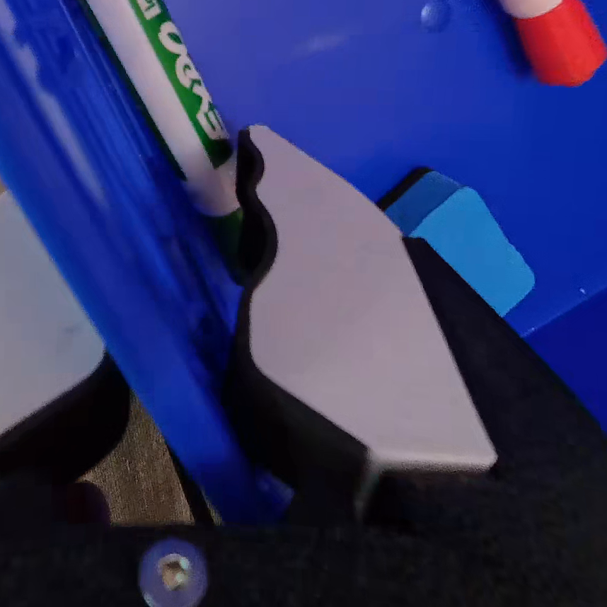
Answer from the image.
- distance from camera to the surface at [401, 380]: 3.1 inches
- the surface at [381, 436] ↔ the surface at [358, 356] distance: 0.4 inches
- front-most of the surface at [358, 356], the surface at [464, 151]: the surface at [358, 356]
